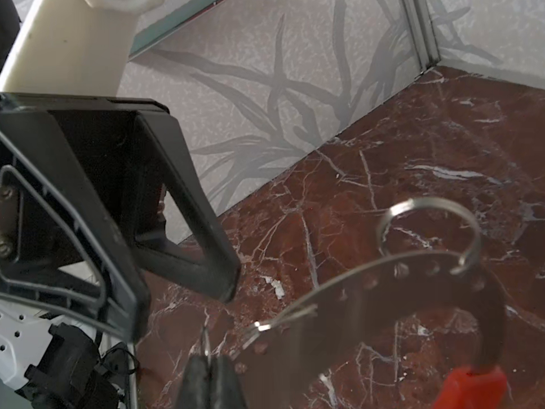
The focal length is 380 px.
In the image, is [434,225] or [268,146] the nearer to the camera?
[434,225]

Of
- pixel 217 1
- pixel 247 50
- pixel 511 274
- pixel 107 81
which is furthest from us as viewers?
pixel 247 50

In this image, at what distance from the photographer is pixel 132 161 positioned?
0.161 metres

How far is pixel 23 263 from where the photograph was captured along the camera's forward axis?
0.130m

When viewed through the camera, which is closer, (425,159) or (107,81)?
(107,81)

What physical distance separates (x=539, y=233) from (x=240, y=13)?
1.687ft

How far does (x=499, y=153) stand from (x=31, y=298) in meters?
0.590

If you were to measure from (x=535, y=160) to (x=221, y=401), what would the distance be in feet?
1.878

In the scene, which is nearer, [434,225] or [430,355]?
[430,355]

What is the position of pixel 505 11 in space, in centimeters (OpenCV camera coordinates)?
(35.1, -28.2, 63.2)

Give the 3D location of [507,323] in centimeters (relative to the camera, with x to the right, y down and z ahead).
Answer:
(21.6, 10.1, 42.5)

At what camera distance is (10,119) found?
0.111 meters

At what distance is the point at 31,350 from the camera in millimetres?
409

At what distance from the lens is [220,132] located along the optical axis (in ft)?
2.442

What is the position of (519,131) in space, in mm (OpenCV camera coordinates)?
(327, -98, 581)

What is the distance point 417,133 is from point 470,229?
0.207 m

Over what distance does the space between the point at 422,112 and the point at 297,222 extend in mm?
284

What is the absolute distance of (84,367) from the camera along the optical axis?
1.481 feet

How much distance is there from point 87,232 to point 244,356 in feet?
0.174

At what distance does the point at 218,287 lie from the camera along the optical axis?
0.438 feet

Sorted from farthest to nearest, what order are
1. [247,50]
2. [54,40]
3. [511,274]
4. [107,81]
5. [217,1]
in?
[247,50] → [217,1] → [511,274] → [107,81] → [54,40]

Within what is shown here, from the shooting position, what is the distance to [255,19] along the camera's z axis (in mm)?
669

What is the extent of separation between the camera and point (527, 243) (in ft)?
1.542
